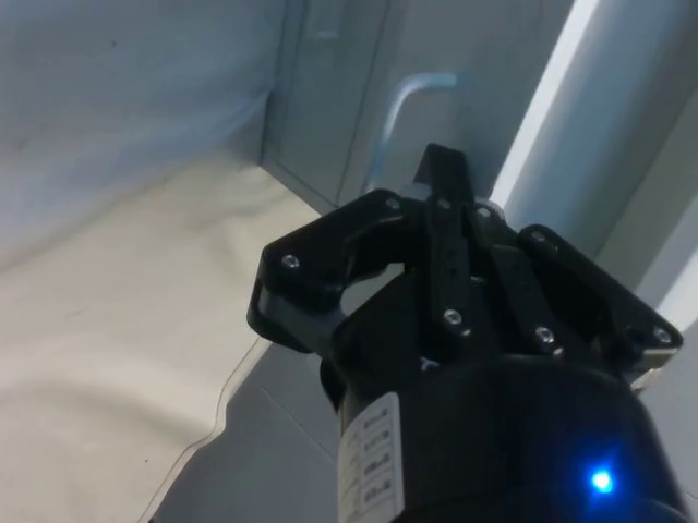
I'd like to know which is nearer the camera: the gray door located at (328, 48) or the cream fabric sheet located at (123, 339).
the gray door
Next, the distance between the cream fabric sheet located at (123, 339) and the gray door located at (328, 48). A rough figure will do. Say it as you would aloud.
thirty-one centimetres
